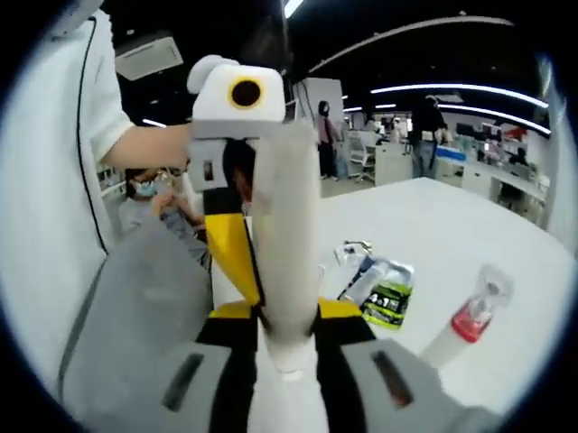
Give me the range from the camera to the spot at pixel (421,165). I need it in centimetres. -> Around 190.1 centimetres.
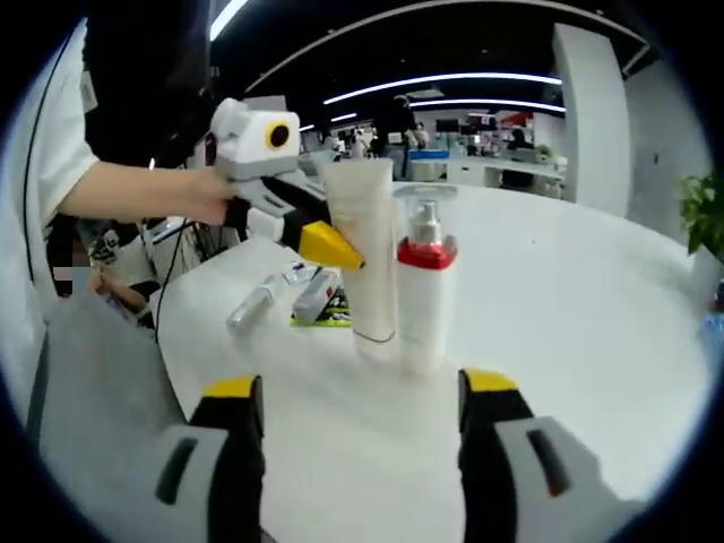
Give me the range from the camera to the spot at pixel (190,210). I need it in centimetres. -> Around 19.9 centimetres.
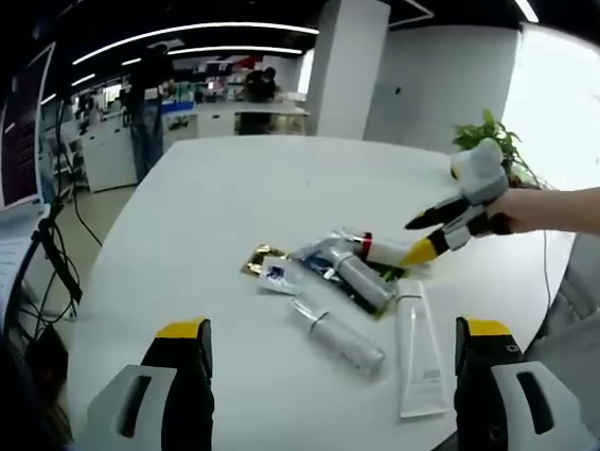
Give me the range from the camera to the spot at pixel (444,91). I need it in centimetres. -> Around 193.6 centimetres.
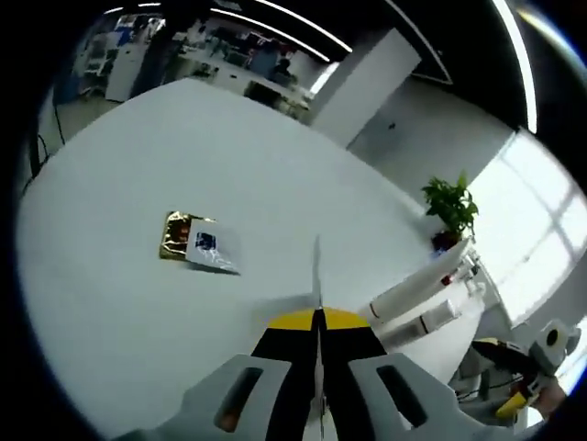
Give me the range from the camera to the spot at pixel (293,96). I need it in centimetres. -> Around 216.2 centimetres.
